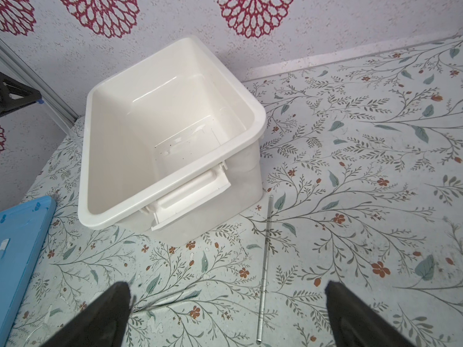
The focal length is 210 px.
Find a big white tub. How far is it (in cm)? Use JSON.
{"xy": [251, 103], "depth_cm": 24.1}
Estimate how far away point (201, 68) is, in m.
0.43
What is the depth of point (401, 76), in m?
0.42
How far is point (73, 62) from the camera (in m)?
0.63
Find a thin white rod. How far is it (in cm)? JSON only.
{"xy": [265, 268], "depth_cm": 30.4}
